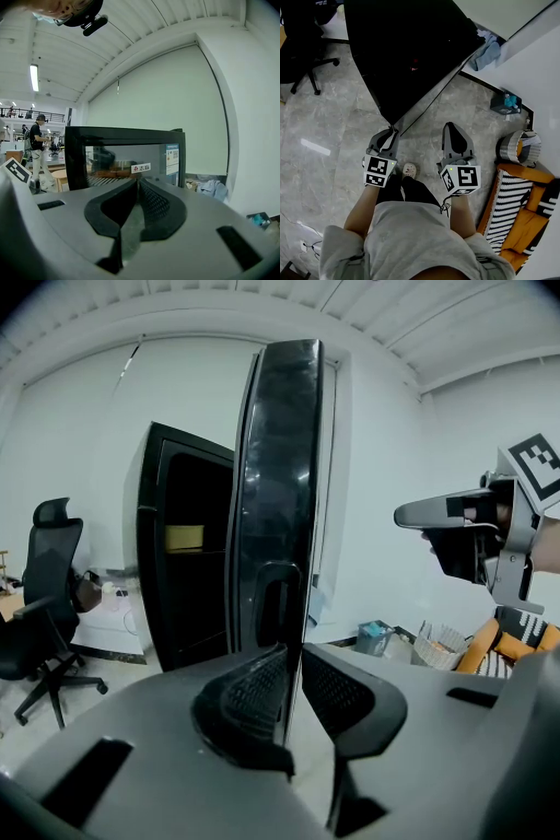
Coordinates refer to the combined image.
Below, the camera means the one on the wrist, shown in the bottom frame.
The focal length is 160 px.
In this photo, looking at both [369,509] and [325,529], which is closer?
[369,509]

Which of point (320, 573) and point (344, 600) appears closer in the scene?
point (344, 600)

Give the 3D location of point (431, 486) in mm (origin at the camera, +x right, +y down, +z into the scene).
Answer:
(1500, -749, 1182)

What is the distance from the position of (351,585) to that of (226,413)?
1.501 meters

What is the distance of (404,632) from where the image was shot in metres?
1.346

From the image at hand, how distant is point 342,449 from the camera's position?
992mm

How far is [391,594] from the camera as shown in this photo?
1.287 meters

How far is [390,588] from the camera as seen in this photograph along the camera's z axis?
4.141 feet

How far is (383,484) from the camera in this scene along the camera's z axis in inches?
41.03

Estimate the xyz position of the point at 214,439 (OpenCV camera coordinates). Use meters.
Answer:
(-0.437, -0.767, 0.895)

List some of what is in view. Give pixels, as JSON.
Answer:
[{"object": "black glass fridge door", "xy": [276, 499]}, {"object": "black chair", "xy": [42, 598]}]

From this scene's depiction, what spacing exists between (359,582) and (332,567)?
0.813 feet

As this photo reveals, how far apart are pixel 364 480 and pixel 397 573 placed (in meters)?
0.862

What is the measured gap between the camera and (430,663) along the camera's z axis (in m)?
0.646

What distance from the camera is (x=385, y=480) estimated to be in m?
1.042

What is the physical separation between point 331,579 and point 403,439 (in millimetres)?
1375

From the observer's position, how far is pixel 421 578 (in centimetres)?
138.7
